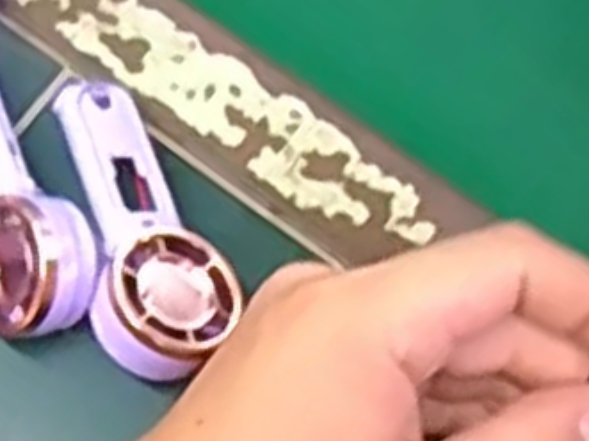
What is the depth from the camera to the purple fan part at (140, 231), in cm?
38.1
